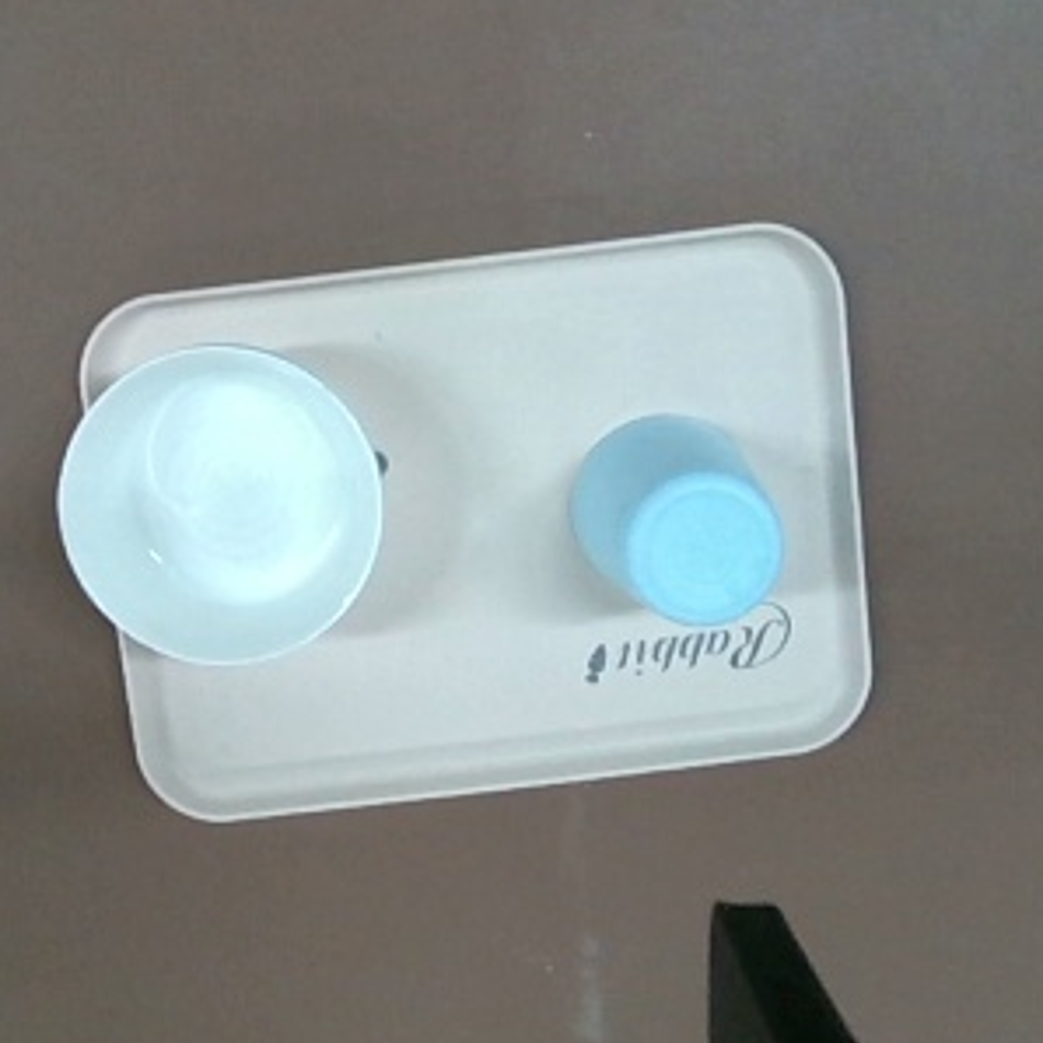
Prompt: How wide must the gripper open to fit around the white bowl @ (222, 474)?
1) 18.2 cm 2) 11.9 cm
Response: 2)

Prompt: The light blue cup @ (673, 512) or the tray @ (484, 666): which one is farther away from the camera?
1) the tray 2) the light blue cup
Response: 1)

